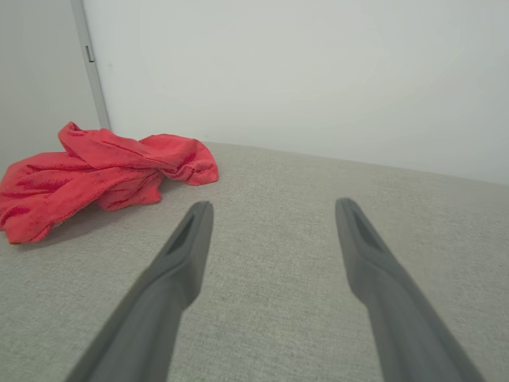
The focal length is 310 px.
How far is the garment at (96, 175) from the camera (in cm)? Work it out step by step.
Physical span ≈ 8.9 cm
Opposite edges: (82, 129), (108, 210)
Span in the image = √((108 - 82)² + (210 - 129)²) = 85 px
Distance = focal length · physical span / span in the image = 310 · 8.9 / 85 = 32.5 cm
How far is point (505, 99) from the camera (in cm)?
56.7
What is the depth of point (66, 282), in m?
0.252
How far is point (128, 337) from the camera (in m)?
0.060
